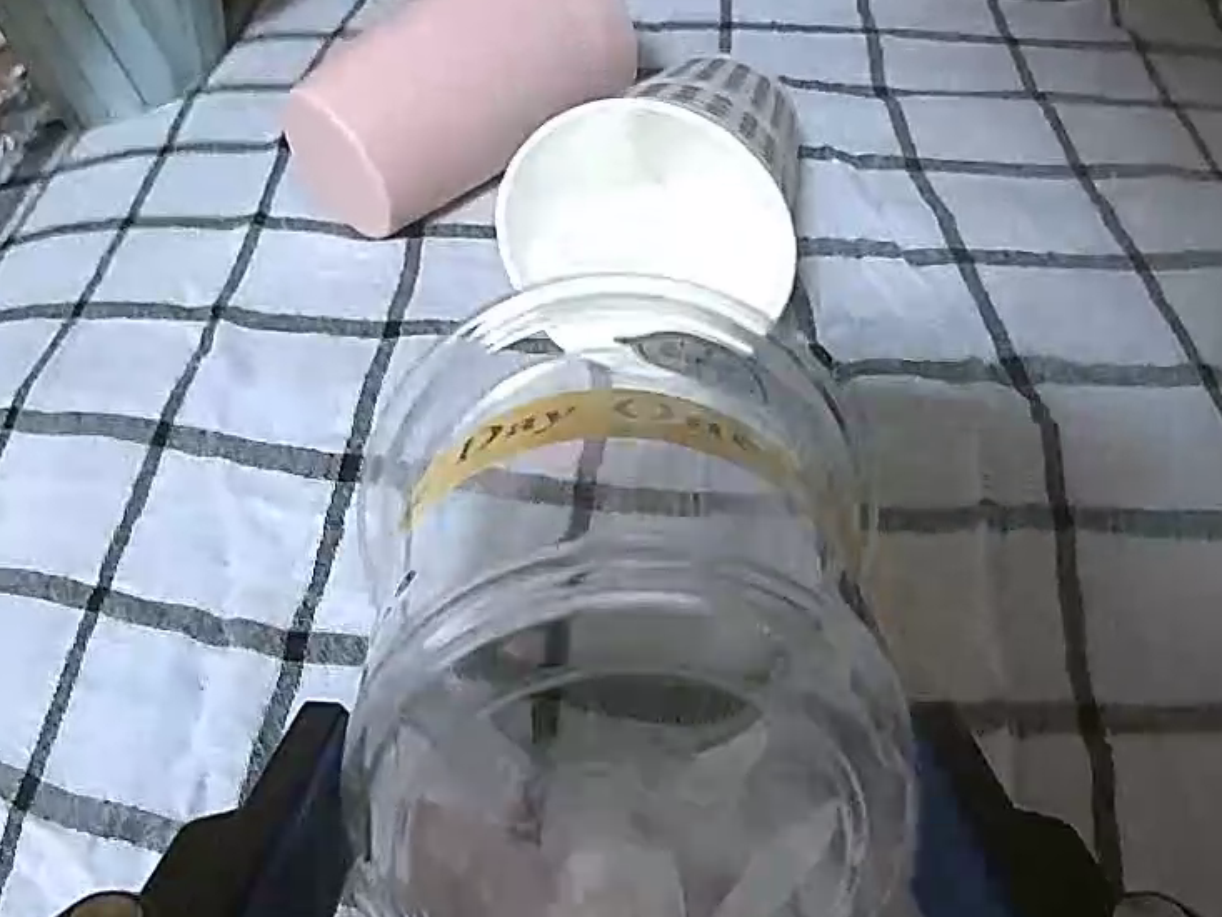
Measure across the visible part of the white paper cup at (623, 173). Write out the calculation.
Real size ≈ 6.8 cm
Opposite edges: (513, 159), (794, 197)
Size in the image = √((794 − 513)² + (197 − 159)²) = 284 px
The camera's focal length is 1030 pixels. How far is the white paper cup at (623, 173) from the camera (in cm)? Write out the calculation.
Depth = focal length × real size / size in the image = 1030 × 6.8 / 284 = 24.7 cm
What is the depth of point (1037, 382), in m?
0.260
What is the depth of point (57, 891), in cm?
18.4
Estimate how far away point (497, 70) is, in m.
0.308
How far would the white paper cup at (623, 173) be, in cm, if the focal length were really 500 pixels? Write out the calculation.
Depth = focal length × real size / size in the image = 500 × 6.8 / 284 = 12.0 cm
